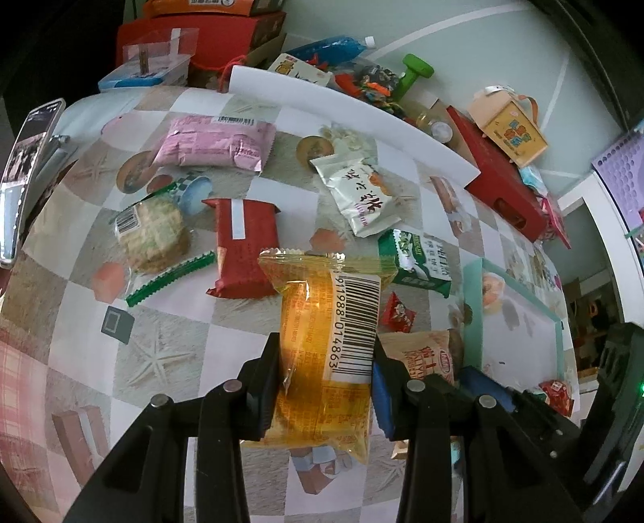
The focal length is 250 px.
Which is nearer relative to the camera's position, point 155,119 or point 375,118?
point 155,119

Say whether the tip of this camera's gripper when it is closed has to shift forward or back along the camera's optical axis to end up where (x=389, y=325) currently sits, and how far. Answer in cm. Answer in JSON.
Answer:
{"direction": "forward", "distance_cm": 5.6}

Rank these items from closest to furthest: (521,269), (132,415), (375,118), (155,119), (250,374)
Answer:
(250,374) < (132,415) < (155,119) < (375,118) < (521,269)

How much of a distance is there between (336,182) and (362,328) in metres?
0.157

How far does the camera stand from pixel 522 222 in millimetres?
453

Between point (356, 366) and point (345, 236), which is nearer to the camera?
point (356, 366)

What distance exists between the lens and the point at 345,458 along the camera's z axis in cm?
14.4

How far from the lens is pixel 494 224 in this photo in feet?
1.088

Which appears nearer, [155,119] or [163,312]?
[163,312]

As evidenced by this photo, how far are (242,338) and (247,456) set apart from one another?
8.0 cm

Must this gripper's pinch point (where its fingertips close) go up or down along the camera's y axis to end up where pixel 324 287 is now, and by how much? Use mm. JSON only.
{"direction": "up", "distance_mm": 31}

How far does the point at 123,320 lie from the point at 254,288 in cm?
9.5

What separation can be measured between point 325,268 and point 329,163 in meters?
0.154

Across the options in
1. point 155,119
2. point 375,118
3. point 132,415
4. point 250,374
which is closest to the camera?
point 250,374

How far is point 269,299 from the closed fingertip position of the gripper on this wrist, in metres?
0.055

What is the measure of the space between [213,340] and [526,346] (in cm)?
39.6

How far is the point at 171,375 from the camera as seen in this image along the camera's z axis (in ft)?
0.413

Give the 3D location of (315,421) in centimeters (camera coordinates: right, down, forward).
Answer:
(-0.2, 6.0, 9.1)

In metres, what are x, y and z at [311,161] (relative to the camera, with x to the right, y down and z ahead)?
(-0.009, -0.107, 0.212)

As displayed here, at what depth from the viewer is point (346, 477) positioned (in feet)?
0.450

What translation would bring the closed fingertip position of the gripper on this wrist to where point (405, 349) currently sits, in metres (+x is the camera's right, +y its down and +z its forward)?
(0.059, 0.016, 0.031)

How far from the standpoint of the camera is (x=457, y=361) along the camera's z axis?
21.1cm

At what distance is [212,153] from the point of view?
0.168 metres

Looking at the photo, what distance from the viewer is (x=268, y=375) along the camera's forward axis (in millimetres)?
82

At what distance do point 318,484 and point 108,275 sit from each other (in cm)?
20.9

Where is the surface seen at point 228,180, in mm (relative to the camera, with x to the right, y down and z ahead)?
(-79, -83, 191)

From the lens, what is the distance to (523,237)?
38.1 centimetres
